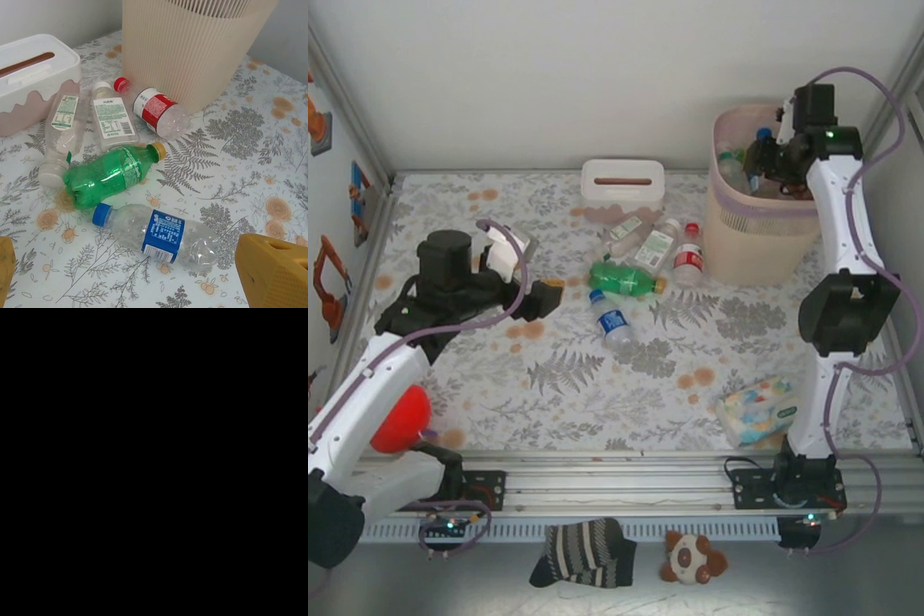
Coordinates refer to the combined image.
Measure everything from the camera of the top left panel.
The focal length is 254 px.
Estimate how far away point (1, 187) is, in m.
0.377
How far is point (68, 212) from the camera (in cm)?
36.2
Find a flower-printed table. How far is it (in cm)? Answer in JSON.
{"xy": [251, 135], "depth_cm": 49.2}
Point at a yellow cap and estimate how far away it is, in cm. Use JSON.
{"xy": [159, 150], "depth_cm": 38.8}
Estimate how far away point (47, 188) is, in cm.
38.2
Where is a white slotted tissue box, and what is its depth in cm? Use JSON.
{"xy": [16, 73], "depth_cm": 40.6}
